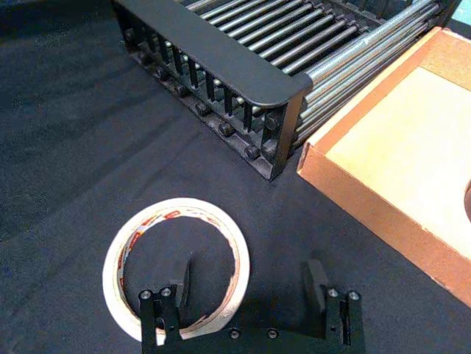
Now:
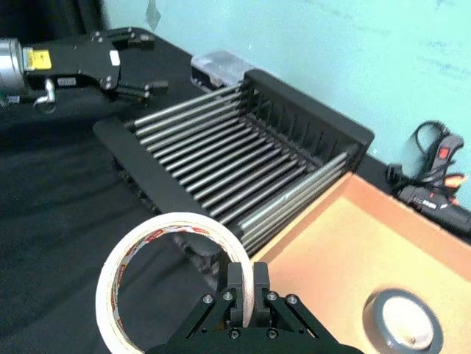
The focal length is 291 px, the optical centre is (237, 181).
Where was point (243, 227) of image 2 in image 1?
[312, 77]
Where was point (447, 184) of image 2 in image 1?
out of view
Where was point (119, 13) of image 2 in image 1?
out of view
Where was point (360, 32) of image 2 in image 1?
out of view
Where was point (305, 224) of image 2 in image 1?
[378, 97]
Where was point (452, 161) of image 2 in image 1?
out of view
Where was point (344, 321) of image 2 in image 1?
[441, 208]
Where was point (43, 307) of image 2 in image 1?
[59, 203]
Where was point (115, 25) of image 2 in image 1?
out of view
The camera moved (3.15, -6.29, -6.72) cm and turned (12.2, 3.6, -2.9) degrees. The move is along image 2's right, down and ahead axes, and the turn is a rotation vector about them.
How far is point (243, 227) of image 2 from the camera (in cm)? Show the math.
In image 1: (312, 77)
Lens distortion: small
With the camera's turn undone = (312, 77) rotated by (-12.2, -3.6, 2.9) degrees = (293, 147)
Parallax in y = 147 - 227 = -80 px
Pixels from centre = 147 - 181 = -34 px
Depth = (focal length * move down - pixels from centre * move ahead) / parallax = (291 * (-6.29) - (-34) * (-6.72)) / (-80) = (-1830.39 - 228.48) / (-80) = -2058.87 / (-80) = 25.7 cm
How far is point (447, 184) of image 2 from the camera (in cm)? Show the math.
In image 1: out of view, so can't triangulate
Depth by eye ≈ 36.0 cm
